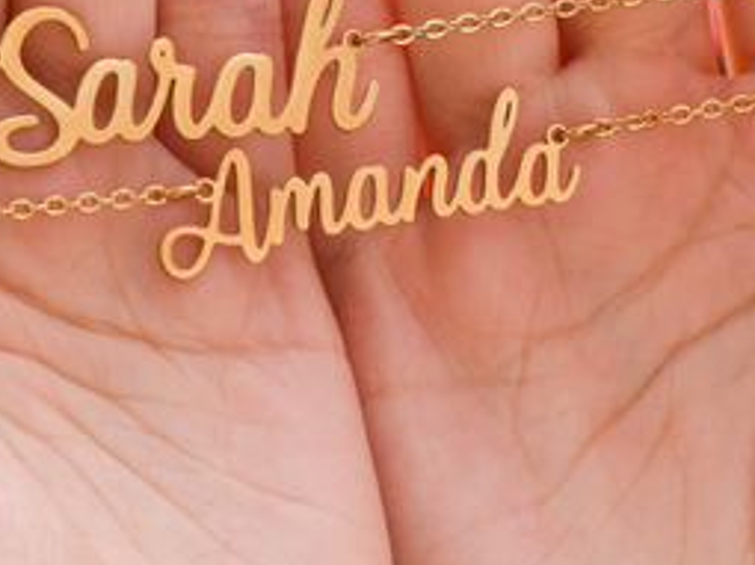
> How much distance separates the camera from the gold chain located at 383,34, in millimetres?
~279 mm.
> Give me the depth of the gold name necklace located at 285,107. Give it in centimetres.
~27.4 cm.
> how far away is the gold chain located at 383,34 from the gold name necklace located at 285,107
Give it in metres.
~0.015 m.
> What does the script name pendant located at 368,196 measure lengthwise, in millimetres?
~46 mm.
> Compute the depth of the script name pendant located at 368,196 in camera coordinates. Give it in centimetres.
~28.0 cm.
